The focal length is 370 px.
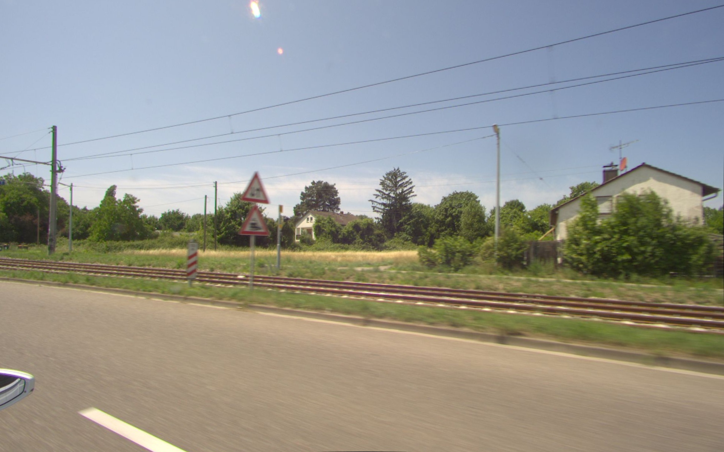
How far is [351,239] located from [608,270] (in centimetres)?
5963

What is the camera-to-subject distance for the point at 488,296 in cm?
1317

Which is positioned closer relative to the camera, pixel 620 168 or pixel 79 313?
pixel 79 313

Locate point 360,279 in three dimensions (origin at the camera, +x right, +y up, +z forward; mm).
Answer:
(-78, -2003, 16518)

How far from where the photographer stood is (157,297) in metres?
9.41

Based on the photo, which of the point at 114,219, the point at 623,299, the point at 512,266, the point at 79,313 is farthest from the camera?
the point at 114,219

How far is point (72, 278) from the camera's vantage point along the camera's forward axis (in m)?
12.1

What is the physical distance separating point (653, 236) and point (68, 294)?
23084mm

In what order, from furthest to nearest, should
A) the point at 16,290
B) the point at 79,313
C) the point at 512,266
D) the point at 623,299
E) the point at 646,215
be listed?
the point at 512,266, the point at 646,215, the point at 623,299, the point at 16,290, the point at 79,313

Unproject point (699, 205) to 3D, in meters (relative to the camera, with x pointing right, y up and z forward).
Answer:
(21.42, 1.70, 23.53)

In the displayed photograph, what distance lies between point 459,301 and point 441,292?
3.32 meters

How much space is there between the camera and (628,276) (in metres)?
18.5

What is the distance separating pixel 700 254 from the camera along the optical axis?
55.7 feet

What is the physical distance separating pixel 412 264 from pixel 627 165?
17.2 meters

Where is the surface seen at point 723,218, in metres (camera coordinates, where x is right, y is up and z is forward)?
(53.03, 2.07, 54.37)

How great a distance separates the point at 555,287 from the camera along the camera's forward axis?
13.4 metres

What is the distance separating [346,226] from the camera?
78398 mm

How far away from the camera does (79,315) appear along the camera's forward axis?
7124 mm

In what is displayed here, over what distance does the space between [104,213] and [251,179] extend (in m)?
60.3

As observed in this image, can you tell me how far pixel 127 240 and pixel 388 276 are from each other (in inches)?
1844

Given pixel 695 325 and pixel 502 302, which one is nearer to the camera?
pixel 695 325

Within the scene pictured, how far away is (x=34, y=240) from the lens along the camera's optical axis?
64.0m

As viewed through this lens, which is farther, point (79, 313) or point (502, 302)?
point (502, 302)
